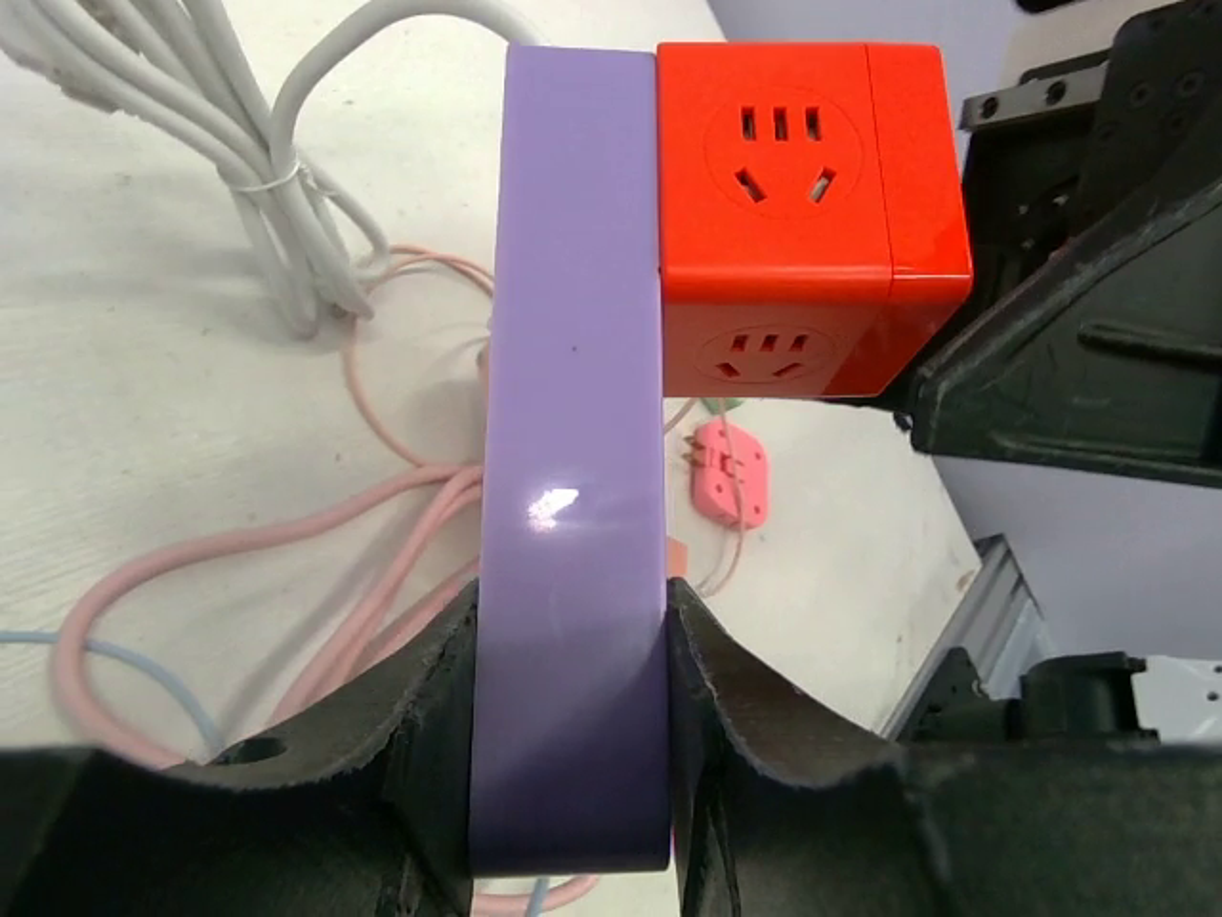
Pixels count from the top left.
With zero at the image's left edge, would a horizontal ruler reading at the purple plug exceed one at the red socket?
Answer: no
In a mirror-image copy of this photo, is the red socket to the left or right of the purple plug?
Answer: left
